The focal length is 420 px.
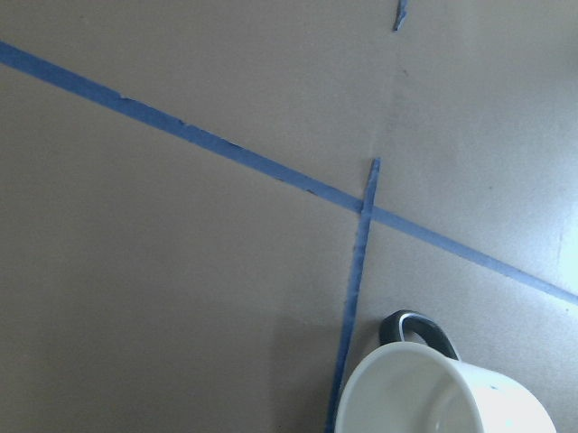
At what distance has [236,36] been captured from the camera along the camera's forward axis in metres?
0.248

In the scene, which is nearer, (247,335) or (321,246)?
(247,335)

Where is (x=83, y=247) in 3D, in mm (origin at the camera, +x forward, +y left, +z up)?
(191, 94, -13)

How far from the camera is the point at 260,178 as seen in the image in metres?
0.245

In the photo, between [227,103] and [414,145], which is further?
[414,145]

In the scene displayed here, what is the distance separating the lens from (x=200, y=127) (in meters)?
0.229

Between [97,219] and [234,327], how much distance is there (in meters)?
0.088

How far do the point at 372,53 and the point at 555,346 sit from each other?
316 mm

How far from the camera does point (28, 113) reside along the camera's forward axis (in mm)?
186

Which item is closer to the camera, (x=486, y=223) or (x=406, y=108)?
(x=406, y=108)

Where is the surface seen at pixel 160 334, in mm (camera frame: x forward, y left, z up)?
(204, 63, -56)

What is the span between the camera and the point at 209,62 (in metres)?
0.237

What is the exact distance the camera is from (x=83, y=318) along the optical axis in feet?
0.614

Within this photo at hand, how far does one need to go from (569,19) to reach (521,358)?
40.9 centimetres

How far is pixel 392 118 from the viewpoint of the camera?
1.020 ft

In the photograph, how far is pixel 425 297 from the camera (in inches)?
12.01

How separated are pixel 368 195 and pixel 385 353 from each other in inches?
4.09

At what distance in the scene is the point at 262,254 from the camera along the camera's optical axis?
0.239m

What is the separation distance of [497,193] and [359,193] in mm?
161

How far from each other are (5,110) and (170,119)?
0.072m

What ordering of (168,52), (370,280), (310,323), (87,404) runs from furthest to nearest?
(370,280) > (310,323) > (168,52) > (87,404)

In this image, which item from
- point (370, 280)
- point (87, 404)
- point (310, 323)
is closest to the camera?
point (87, 404)

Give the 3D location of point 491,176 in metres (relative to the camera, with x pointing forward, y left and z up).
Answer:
(0.370, -0.178, 0.038)
